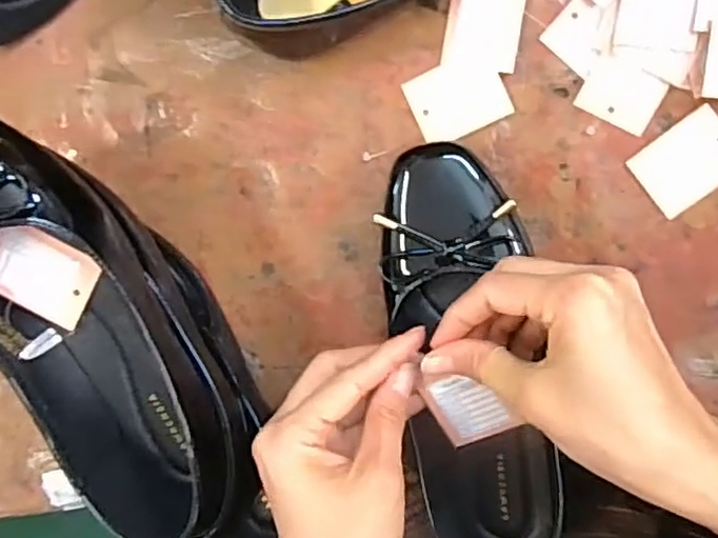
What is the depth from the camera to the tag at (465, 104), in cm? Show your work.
Edge pixels: (414, 119), (502, 79)
Real span parallel to the image plane ~ 5.3 cm
Apparent span = sqrt((502 - 414)**2 + (119 - 79)**2) = 97 px
Focal length ~ 670 px
Depth = focal length * real span / apparent span = 670 * 5.3 / 97 = 36.6 cm
